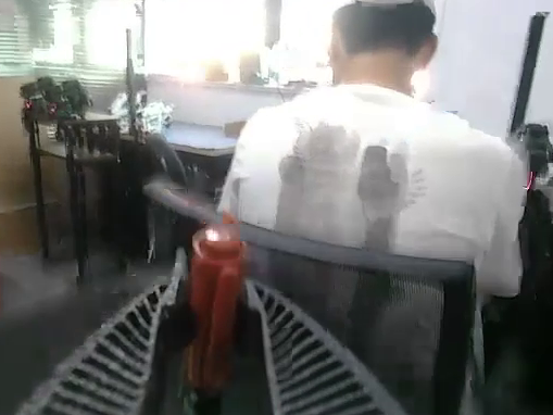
**Question:** Does the spot at pixel 287,8 appear deeper in the image than the spot at pixel 155,72? Return a boolean.
**Answer:** False

**Question:** Does the spot at pixel 125,342 appear deeper in the image than the spot at pixel 88,36? Return a boolean.
**Answer:** False

**Question:** Does the spot at pixel 90,68 appear deeper in the image than the spot at pixel 228,12? Return a boolean.
**Answer:** True

